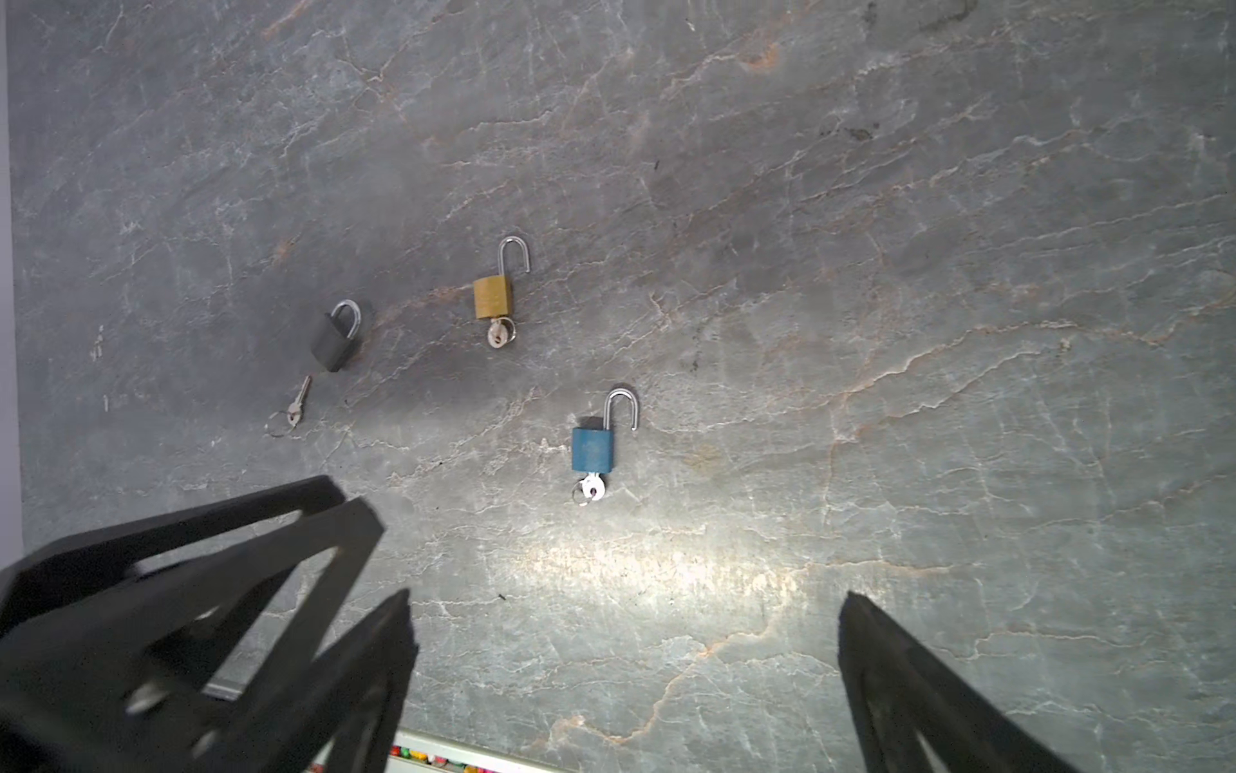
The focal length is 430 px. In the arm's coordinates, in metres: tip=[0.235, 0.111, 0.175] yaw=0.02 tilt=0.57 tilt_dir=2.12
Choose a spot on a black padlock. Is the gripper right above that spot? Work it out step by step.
Black padlock: at (332, 342)
Spot straight below the gripper: (706, 468)
Offset right in the image ≈ -0.274 m
Offset up in the image ≈ 0.075 m
Image right, in the arm's axes = (cos(yaw), sin(yaw)) = (cos(0.02), sin(0.02)) = (1.000, 0.020)
Image up, in the arm's axes = (-sin(yaw), cos(yaw)) = (-0.020, 1.000)
Move = offset right × image right + offset up × image up = -0.274 × (1.000, 0.020) + 0.075 × (-0.020, 1.000) = (-0.276, 0.070) m
Target = tip + move = (0.235, 0.111) + (-0.276, 0.070) = (-0.041, 0.181) m
Distance to move = √((-0.276)² + 0.070²) = 0.285 m
Lined up (within 0.02 m)? 0.285 ≥ 0.02, so no
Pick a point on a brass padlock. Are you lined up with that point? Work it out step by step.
Brass padlock: at (491, 291)
Spot straight below the gripper: (706, 468)
Offset right in the image ≈ -0.136 m
Offset up in the image ≈ 0.103 m
Image right, in the arm's axes = (cos(yaw), sin(yaw)) = (cos(0.02), sin(0.02)) = (1.000, 0.020)
Image up, in the arm's axes = (-sin(yaw), cos(yaw)) = (-0.020, 1.000)
Move = offset right × image right + offset up × image up = -0.136 × (1.000, 0.020) + 0.103 × (-0.020, 1.000) = (-0.138, 0.100) m
Target = tip + move = (0.235, 0.111) + (-0.138, 0.100) = (0.097, 0.211) m
Distance to move = √((-0.138)² + 0.100²) = 0.170 m
Lined up (within 0.02 m)? 0.170 ≥ 0.02, so no
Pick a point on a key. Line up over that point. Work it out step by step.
Key: at (298, 404)
Spot straight below the gripper: (706, 468)
Offset right in the image ≈ -0.322 m
Offset up in the image ≈ 0.031 m
Image right, in the arm's axes = (cos(yaw), sin(yaw)) = (cos(0.02), sin(0.02)) = (1.000, 0.020)
Image up, in the arm's axes = (-sin(yaw), cos(yaw)) = (-0.020, 1.000)
Move = offset right × image right + offset up × image up = -0.322 × (1.000, 0.020) + 0.031 × (-0.020, 1.000) = (-0.323, 0.025) m
Target = tip + move = (0.235, 0.111) + (-0.323, 0.025) = (-0.088, 0.136) m
Distance to move = √((-0.323)² + 0.025²) = 0.324 m
Lined up before the move (within 0.02 m)? 0.324 ≥ 0.02, so no
